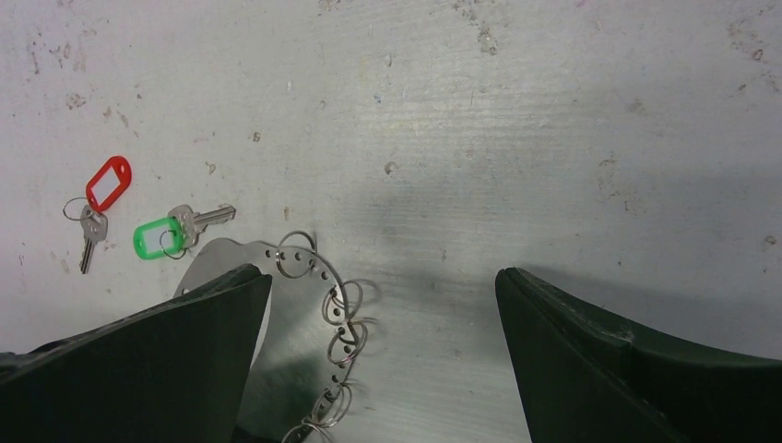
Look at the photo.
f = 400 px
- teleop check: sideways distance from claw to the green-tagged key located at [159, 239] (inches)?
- Laterally, the green-tagged key located at [159, 239] lies away from the gripper tips by 5.5 inches left.
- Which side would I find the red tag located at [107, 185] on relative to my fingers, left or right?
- With the gripper as reference, the red tag located at [107, 185] sits to the left.
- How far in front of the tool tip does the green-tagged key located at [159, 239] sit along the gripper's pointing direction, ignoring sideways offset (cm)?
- The green-tagged key located at [159, 239] lies ahead of the gripper tips, along the gripper axis, by 6.9 centimeters.
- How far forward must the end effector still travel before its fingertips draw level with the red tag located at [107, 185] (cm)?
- The along-axis distance from the fingertips to the red tag located at [107, 185] works out to 10.5 centimeters.
